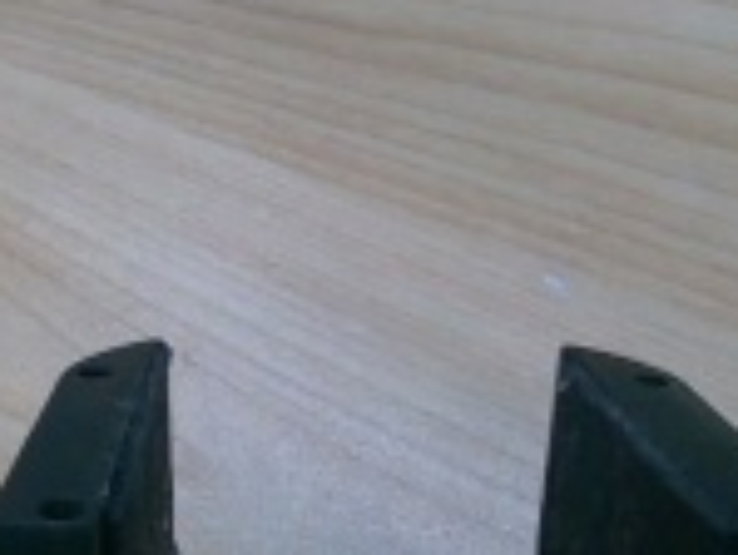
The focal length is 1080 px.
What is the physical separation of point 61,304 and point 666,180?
3.38 inches

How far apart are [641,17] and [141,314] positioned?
3.72 inches

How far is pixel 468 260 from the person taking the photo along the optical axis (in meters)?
0.148

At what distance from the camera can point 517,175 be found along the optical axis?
15.9cm

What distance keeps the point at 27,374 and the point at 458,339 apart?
5.6 cm

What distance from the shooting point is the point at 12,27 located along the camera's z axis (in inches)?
7.28

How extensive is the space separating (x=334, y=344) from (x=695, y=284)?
0.048m

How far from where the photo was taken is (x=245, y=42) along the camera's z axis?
0.180 m

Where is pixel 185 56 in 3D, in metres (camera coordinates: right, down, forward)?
(-0.030, -0.036, 0.178)

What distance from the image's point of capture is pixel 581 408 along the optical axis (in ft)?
0.300

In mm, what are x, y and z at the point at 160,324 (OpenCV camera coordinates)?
(-28, 6, 142)

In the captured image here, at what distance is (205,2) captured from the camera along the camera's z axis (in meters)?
0.188

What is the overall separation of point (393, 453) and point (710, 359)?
0.041 meters

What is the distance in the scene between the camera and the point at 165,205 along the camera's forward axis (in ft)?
0.514

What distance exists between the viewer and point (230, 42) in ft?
0.592

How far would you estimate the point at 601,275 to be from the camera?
0.480ft

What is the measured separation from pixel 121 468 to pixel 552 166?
9.7 centimetres

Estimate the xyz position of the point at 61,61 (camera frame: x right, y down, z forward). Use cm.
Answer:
(-5.1, -3.5, 17.9)
